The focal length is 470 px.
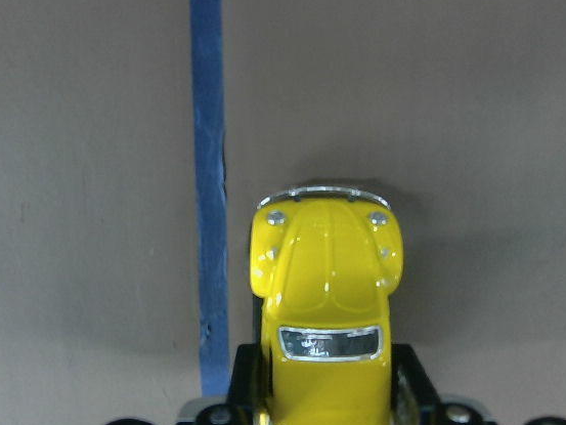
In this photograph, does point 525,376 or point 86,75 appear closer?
point 86,75

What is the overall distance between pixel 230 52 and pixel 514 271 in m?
0.13

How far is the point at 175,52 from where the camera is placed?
0.15 m

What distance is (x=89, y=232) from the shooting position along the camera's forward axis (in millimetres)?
162

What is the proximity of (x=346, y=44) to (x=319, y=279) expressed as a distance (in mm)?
78

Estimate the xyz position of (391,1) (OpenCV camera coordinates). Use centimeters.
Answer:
(3.5, -6.9, 15.3)

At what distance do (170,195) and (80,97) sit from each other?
43mm

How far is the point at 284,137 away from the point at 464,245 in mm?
74

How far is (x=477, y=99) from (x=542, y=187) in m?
0.04

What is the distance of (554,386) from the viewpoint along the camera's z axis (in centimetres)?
17.9

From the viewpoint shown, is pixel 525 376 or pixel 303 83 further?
pixel 525 376

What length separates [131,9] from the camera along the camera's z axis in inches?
5.93

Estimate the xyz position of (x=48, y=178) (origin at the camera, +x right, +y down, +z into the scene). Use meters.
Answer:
(-0.078, -0.011, 0.159)

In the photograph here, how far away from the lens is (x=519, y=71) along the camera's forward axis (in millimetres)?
159

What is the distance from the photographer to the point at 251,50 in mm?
154

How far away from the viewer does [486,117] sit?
0.529 feet

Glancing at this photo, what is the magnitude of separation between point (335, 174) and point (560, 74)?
84mm

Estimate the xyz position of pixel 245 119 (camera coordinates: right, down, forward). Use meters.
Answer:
(-0.013, -0.031, 0.158)

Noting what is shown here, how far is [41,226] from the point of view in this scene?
0.16 meters

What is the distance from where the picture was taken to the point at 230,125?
158 mm
